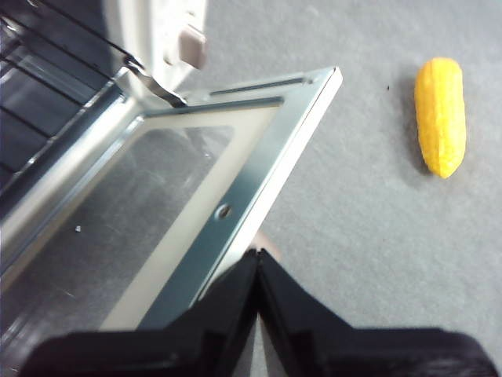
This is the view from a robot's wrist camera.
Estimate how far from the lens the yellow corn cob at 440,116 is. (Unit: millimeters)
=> About 347 mm from the camera.
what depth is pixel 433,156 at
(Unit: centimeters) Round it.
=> Estimated at 34 cm.
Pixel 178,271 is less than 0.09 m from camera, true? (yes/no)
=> no
